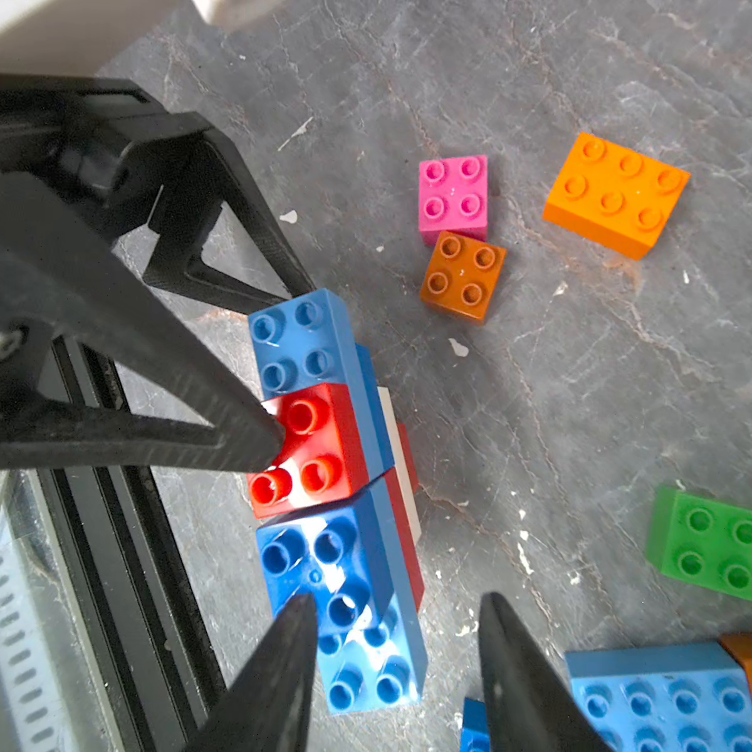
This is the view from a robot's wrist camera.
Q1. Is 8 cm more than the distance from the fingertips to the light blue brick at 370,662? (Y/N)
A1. Y

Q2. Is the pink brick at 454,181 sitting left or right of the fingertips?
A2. right

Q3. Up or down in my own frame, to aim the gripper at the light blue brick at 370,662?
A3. down

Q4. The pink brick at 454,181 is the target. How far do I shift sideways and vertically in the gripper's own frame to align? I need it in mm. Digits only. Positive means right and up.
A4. 26, 75

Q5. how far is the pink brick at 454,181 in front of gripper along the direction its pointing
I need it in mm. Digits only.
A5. 150

